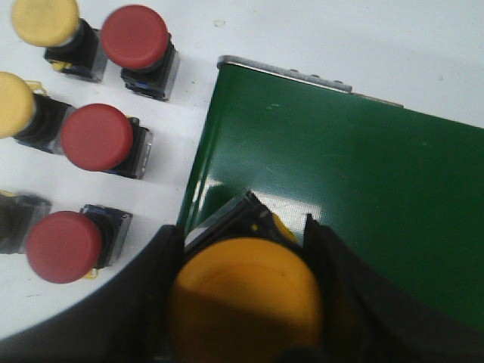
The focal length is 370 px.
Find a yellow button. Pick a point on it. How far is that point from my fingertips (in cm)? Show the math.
Where the fingertips would meet: at (241, 272), depth ≈ 11.6 cm
Yellow button: at (46, 23), depth ≈ 21.2 cm
Ahead = object depth - fingertip depth = 21.2 - 11.6 = 9.6 cm
Right of the fingertips ≈ -11.0 cm
Down from the fingertips ≈ -11.3 cm
Distance = √(ahead² + right² + down²) = √(9.6² + (-11.0)² + (-11.3)²) = 18.5 cm
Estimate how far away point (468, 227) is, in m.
0.215
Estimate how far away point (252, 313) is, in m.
0.080
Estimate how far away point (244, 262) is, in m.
0.088
